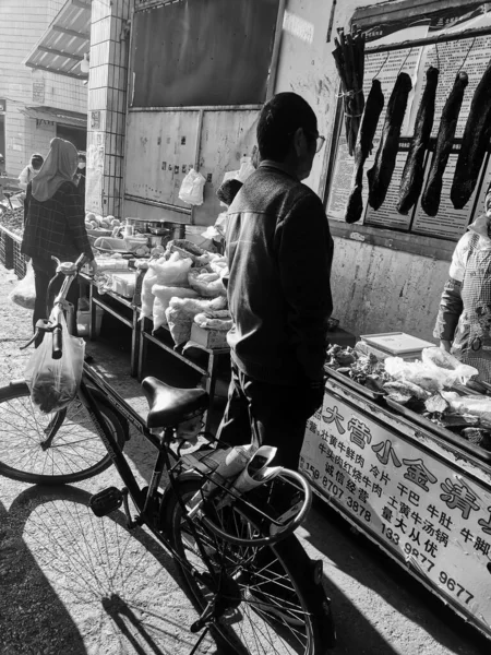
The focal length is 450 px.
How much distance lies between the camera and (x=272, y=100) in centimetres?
191

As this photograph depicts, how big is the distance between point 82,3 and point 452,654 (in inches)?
473

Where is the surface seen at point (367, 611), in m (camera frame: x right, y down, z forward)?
(0.64, 1.49, 2.35)

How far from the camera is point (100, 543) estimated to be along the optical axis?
2621 mm

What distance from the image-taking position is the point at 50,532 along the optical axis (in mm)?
2658

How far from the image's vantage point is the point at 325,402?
111 inches

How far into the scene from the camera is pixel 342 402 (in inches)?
106

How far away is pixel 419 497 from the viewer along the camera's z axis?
2277 mm

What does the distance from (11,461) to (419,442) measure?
262 cm

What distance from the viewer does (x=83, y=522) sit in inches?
108

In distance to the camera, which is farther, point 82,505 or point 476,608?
point 82,505

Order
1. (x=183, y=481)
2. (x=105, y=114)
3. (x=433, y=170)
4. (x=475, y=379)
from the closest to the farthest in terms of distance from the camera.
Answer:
(x=183, y=481), (x=475, y=379), (x=433, y=170), (x=105, y=114)

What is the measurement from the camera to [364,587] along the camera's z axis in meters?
2.51

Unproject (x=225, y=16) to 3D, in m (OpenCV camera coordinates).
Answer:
(-0.28, -4.23, 6.12)

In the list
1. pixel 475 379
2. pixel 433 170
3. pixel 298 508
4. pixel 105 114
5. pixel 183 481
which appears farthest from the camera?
pixel 105 114

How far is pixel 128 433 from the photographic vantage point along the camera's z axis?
2779 millimetres

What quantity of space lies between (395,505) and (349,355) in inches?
37.7

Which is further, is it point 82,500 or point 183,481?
point 82,500

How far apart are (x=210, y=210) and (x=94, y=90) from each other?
4.13 metres

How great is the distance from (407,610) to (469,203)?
115 inches

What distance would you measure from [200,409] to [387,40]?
3893mm

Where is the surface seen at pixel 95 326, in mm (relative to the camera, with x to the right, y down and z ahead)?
(-1940, -7, 5805)
